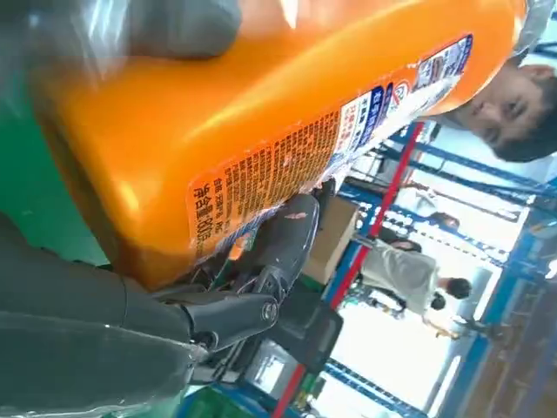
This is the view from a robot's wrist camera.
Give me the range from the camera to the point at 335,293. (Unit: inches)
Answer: Roughly 90.1 inches from the viewpoint.
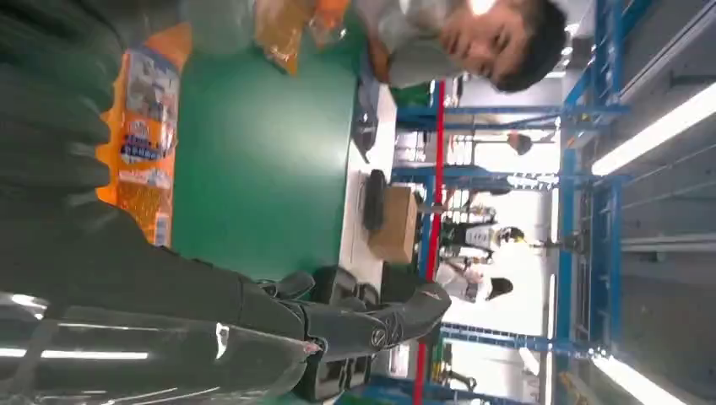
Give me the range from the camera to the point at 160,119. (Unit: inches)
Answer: Roughly 10.2 inches from the viewpoint.
